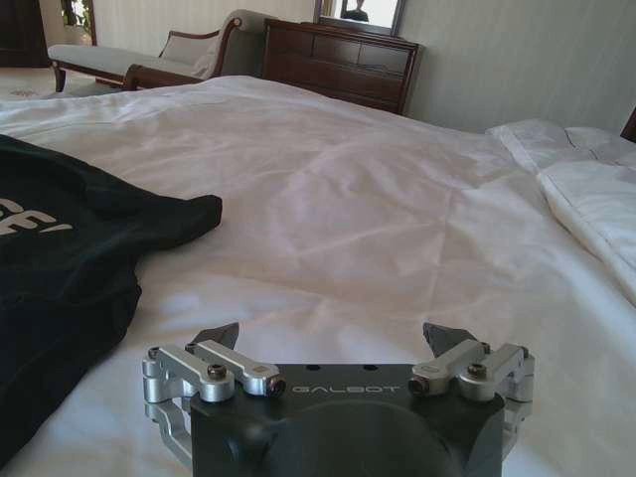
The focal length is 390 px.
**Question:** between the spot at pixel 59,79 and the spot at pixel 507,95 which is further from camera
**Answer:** the spot at pixel 59,79

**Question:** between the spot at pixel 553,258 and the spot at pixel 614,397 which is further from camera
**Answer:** the spot at pixel 553,258

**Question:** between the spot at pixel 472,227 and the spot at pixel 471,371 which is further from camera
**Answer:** the spot at pixel 472,227

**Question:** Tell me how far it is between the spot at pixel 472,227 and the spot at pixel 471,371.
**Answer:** approx. 488 mm

